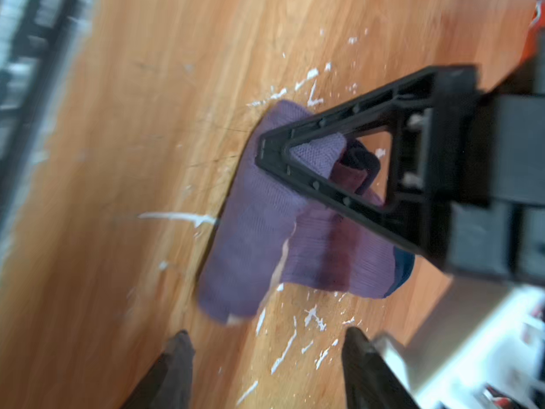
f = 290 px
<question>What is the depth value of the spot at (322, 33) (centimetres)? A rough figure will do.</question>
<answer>The spot at (322, 33) sits about 17cm away.</answer>
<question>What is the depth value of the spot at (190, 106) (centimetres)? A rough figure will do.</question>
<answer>The spot at (190, 106) sits about 12cm away.</answer>
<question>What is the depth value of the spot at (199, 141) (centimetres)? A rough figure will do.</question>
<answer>The spot at (199, 141) sits about 13cm away.</answer>
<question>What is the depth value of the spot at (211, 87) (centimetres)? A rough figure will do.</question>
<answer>The spot at (211, 87) sits about 13cm away.</answer>
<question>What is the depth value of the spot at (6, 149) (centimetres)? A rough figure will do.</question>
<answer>The spot at (6, 149) sits about 9cm away.</answer>
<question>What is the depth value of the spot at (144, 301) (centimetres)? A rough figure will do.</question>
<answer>The spot at (144, 301) sits about 13cm away.</answer>
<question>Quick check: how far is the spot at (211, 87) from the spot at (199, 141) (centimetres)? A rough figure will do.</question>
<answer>About 2cm, straight-line.</answer>
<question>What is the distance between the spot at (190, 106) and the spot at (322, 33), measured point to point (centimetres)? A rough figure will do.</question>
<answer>approx 10cm</answer>
